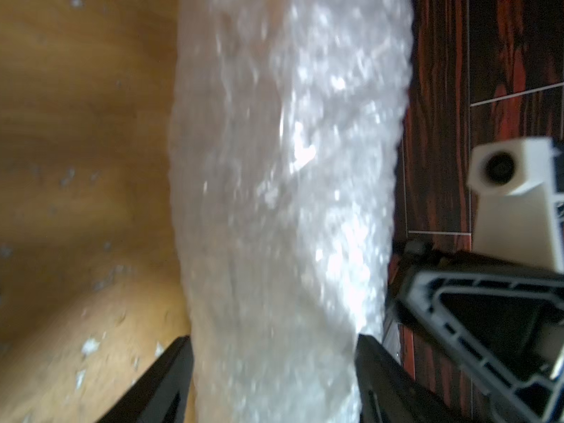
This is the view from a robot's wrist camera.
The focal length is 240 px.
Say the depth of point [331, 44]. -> It's about 65 mm away.
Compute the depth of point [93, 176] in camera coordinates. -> Somewhere near 107 mm.
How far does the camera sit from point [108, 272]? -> It's roughly 112 mm from the lens.
